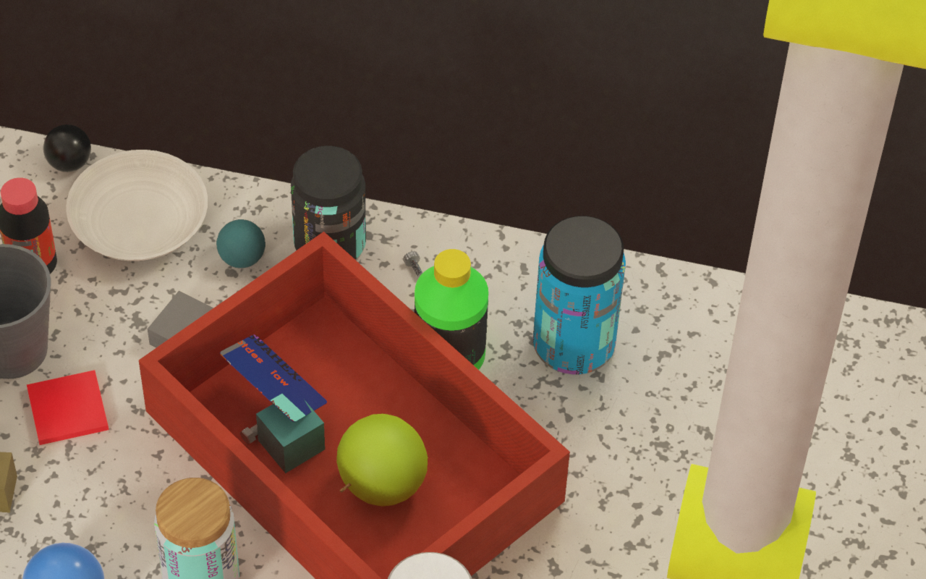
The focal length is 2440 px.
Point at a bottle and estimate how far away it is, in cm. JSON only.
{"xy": [455, 303], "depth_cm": 200.0}
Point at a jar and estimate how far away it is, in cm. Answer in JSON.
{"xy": [579, 294], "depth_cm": 198.5}
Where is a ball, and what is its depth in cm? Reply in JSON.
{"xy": [241, 243], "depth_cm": 211.0}
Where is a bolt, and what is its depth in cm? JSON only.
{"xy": [413, 262], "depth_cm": 213.8}
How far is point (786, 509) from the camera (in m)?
1.69
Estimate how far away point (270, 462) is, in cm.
201.8
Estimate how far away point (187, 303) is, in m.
2.09
